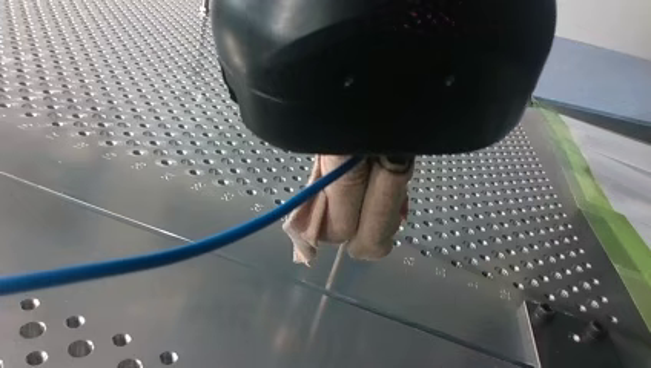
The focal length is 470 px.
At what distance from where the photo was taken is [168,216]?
258mm

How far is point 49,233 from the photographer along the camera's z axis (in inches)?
8.76

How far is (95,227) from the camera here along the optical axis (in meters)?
0.235

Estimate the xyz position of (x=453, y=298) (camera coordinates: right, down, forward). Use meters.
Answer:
(0.069, 0.056, 0.264)

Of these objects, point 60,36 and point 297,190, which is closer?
point 297,190

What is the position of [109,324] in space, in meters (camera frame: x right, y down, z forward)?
(-0.088, 0.050, 0.187)

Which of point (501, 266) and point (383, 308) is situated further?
point (501, 266)

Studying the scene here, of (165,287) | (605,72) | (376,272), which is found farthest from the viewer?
(605,72)

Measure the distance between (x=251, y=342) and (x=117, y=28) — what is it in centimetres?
48.6

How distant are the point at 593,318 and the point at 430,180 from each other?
167mm

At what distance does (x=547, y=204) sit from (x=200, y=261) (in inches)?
12.79

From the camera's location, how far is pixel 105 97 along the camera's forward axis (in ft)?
1.221

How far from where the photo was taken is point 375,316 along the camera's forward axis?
0.233 metres

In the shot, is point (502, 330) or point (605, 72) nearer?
point (502, 330)

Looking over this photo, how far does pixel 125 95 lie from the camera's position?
388mm

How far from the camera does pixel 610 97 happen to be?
896 millimetres

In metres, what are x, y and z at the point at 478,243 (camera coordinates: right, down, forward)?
(0.103, 0.031, 0.326)

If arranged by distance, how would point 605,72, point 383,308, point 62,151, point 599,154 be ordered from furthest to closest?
1. point 605,72
2. point 599,154
3. point 62,151
4. point 383,308

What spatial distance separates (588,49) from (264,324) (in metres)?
1.259

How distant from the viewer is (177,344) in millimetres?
187

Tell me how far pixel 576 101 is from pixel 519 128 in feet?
0.950

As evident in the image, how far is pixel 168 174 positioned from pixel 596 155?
22.47 inches

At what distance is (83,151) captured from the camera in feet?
0.967
